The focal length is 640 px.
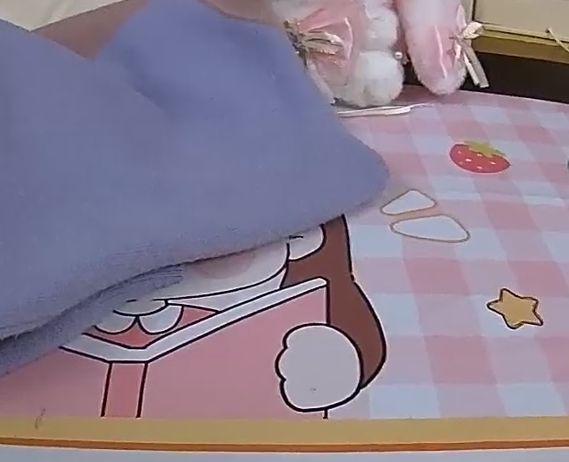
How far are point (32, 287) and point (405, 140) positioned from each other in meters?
0.256

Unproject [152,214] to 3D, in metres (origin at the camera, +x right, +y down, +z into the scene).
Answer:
(-0.056, -0.007, 0.273)

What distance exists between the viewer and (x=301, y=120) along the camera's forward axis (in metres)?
0.358

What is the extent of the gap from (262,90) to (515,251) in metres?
0.163

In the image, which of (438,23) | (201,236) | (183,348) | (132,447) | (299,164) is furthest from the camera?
(438,23)

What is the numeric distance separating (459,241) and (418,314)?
2.41 inches

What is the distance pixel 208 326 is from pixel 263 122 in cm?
13.7

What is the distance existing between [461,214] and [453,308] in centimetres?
7.6

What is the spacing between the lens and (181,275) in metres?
0.287

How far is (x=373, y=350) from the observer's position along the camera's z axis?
0.252 m

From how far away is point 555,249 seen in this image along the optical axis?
313mm

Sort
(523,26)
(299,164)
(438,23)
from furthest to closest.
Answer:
1. (523,26)
2. (438,23)
3. (299,164)

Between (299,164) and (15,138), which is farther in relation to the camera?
(299,164)

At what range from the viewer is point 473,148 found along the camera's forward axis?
0.398m

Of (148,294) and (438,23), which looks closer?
(148,294)

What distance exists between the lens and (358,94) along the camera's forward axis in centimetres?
42.1

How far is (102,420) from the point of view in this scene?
0.220 meters

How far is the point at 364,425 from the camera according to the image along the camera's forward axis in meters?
0.221

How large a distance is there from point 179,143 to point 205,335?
113mm

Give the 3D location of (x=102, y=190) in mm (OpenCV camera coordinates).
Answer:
(-76, -18, 268)

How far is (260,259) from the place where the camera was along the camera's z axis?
0.980ft

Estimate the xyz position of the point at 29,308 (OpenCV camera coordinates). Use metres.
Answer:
(-0.090, 0.026, 0.217)

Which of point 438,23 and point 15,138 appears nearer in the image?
point 15,138
